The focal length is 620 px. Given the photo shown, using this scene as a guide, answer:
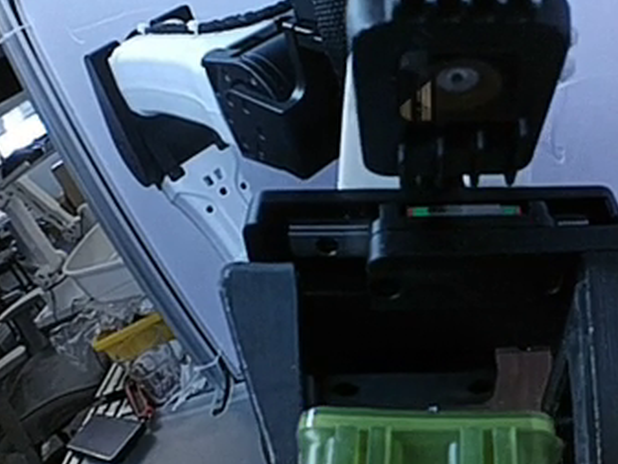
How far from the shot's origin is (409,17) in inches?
3.71

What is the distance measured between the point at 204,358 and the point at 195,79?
1.829 feet

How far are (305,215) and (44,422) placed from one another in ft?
6.466

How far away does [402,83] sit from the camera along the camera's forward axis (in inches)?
4.39

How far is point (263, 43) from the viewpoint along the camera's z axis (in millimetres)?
281

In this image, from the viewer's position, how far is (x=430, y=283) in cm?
15.0

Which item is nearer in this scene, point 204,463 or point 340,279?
point 340,279

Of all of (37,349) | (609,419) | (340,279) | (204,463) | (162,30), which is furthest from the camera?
(37,349)

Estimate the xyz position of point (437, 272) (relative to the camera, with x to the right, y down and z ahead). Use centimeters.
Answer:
(3.1, 1.0, 14.7)

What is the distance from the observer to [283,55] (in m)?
0.263

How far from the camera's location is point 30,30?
0.662m

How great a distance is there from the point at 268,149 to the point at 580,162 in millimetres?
482

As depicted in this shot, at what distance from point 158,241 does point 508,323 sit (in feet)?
2.122

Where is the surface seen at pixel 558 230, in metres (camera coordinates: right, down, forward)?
(0.062, 0.000, 0.147)

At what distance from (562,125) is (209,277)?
1.499 ft

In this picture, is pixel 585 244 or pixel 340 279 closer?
pixel 585 244

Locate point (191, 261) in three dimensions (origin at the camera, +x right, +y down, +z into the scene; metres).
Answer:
(-0.146, 0.037, 0.767)

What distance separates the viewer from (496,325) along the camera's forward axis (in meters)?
0.161

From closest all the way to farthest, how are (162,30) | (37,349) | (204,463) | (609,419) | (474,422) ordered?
(474,422), (609,419), (162,30), (204,463), (37,349)

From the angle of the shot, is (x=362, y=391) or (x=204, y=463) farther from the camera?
(x=204, y=463)

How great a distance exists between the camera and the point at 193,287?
783mm

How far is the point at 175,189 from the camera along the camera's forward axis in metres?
0.490

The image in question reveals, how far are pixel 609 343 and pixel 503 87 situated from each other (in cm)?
6.3
